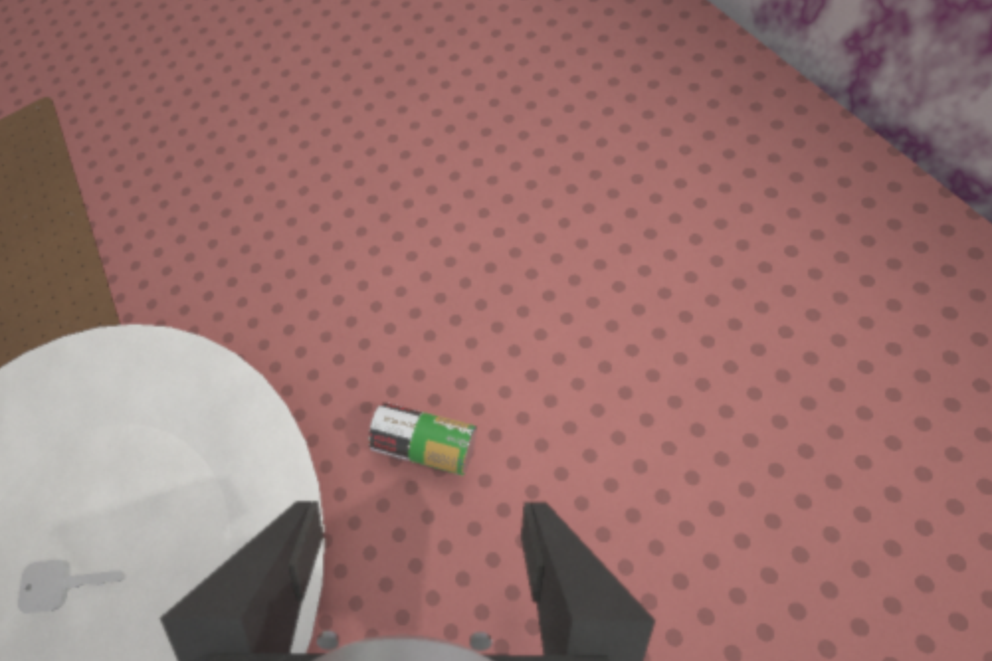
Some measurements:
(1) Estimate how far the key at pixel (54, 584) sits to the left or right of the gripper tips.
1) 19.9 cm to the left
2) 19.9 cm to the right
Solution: 1)
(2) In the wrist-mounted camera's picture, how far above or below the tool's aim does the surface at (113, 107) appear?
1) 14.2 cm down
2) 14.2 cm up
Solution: 2)
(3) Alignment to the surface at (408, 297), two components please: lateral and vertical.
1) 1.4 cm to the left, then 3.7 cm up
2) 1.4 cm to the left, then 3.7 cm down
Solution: 1)
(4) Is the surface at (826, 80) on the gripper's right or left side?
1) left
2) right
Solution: 2)
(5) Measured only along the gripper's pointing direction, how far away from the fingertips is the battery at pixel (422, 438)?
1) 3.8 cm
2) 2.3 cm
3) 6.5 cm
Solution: 3)
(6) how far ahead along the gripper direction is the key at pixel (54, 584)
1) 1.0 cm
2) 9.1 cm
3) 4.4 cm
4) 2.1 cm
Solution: 3)
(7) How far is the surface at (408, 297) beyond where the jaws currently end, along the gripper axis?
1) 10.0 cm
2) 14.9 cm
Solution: 2)
